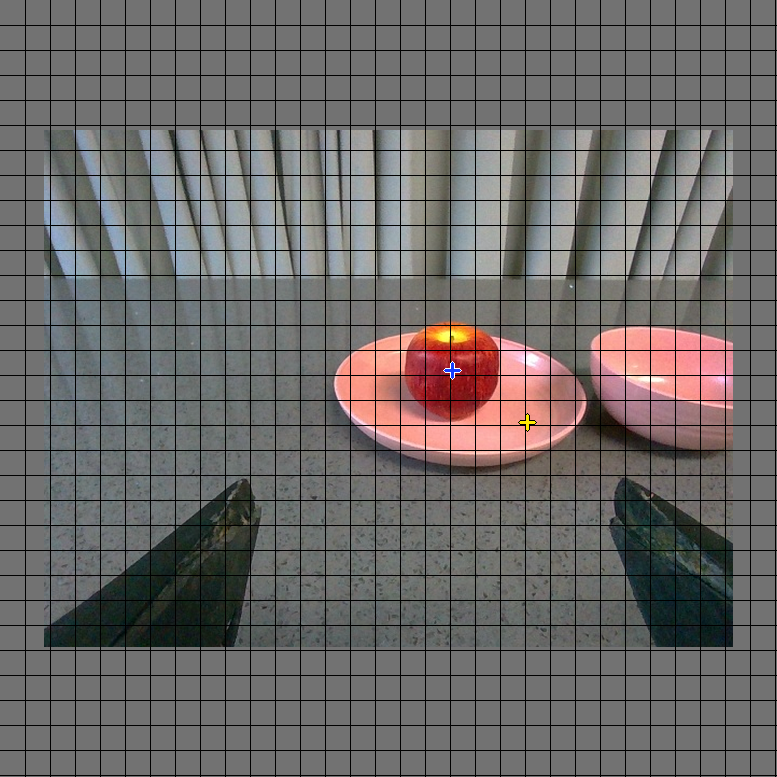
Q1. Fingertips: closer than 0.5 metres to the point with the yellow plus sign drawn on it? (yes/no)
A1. Yes.

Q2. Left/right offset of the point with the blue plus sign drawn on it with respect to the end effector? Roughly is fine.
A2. 0.04 metres to the right.

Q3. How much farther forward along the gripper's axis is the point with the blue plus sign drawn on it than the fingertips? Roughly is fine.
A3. 0.19 metres.

